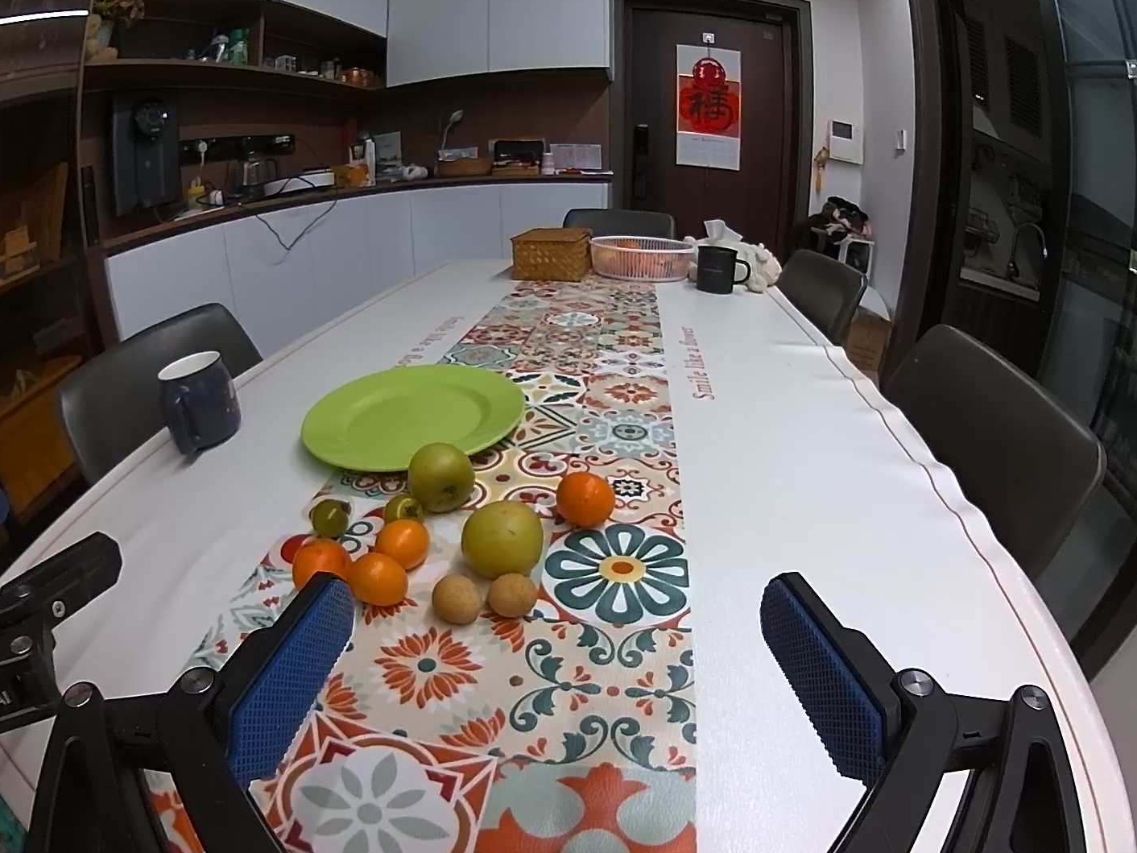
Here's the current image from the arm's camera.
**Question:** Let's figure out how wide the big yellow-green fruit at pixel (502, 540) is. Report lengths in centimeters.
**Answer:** 4.7 centimeters

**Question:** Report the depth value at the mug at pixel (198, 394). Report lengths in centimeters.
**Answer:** 40.2 centimeters

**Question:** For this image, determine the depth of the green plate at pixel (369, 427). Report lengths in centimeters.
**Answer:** 46.0 centimeters

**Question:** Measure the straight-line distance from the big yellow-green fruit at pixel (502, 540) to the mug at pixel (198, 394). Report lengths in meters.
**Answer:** 0.366 meters

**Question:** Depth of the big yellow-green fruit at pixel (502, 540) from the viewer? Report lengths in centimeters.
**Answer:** 27.3 centimeters

